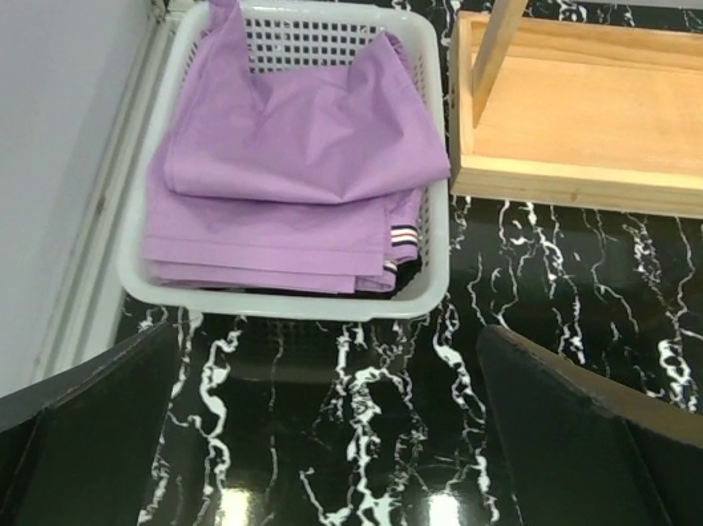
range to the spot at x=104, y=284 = 0.519m
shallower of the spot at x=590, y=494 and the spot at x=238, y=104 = the spot at x=590, y=494
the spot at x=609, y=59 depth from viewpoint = 0.667m
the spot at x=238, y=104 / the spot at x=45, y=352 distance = 0.303m
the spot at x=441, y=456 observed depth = 0.454m
